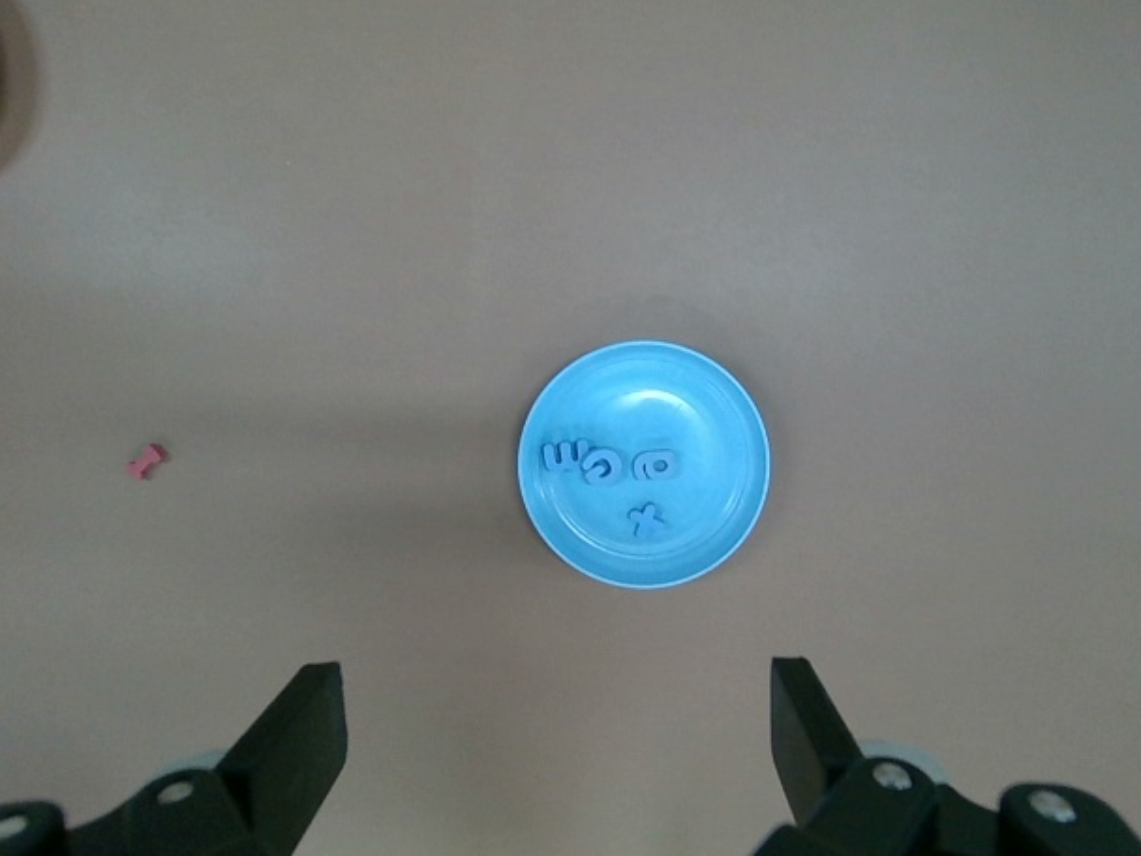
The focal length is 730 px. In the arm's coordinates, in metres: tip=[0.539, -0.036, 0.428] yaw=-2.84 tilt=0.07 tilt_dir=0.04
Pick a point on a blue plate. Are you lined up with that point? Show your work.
Blue plate: at (644, 457)
Going straight down, the gripper lands at: (621, 429)
Offset right in the image ≈ 0.018 m
Offset up in the image ≈ -0.021 m
Image right, in the arm's axes = (cos(yaw), sin(yaw)) = (cos(-2.84), sin(-2.84)) = (-0.955, -0.297)
Image up, in the arm's axes = (-sin(yaw), cos(yaw)) = (0.297, -0.955)
Move = offset right * image right + offset up * image up = 0.018 * (-0.955, -0.297) + (-0.021) * (0.297, -0.955) = (-0.023, 0.015) m
Target = tip + move = (0.539, -0.036) + (-0.023, 0.015) = (0.516, -0.021) m
Length of the move = sqrt((-0.023)^2 + 0.015^2) = 0.027 m
Lined up (within 0.02 m)? 0.027 >= 0.02, so no
